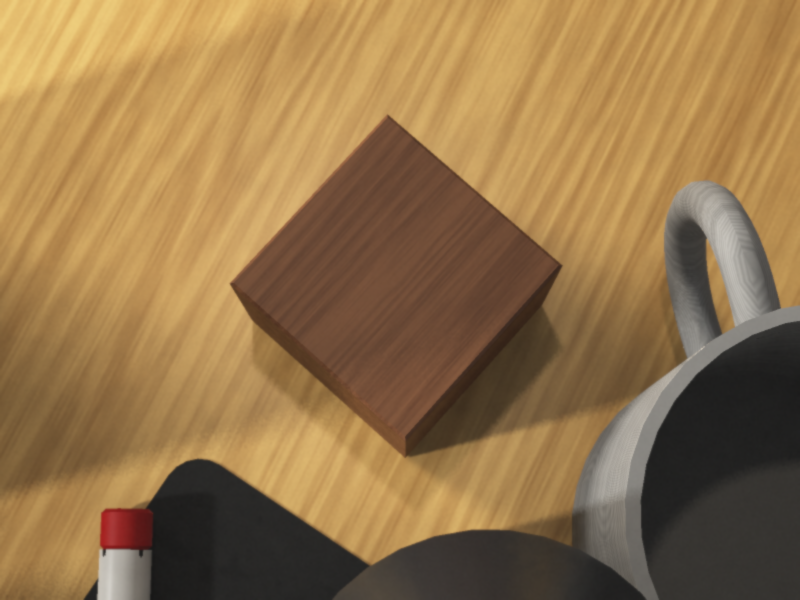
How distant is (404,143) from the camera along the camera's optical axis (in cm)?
34.6

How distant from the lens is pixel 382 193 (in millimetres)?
344

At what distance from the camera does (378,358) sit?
0.337 metres

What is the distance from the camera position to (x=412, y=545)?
23.7cm

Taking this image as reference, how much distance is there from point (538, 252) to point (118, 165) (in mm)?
123

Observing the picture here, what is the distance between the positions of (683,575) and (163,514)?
5.17 inches

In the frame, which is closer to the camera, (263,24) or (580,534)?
(580,534)

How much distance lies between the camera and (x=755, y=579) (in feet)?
1.237

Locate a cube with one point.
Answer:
(396,284)

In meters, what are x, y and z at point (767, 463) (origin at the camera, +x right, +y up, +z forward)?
(0.093, -0.041, 0.382)

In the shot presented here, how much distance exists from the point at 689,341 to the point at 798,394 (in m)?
0.039

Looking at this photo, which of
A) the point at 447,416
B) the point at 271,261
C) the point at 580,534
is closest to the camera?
the point at 271,261

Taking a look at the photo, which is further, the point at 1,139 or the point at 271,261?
the point at 1,139

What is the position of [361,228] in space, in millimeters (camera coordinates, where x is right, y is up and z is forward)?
(-9, 16, 342)

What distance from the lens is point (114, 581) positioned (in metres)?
0.368

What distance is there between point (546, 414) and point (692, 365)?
9.6cm

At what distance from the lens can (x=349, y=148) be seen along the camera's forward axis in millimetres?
401

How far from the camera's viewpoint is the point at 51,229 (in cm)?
39.7
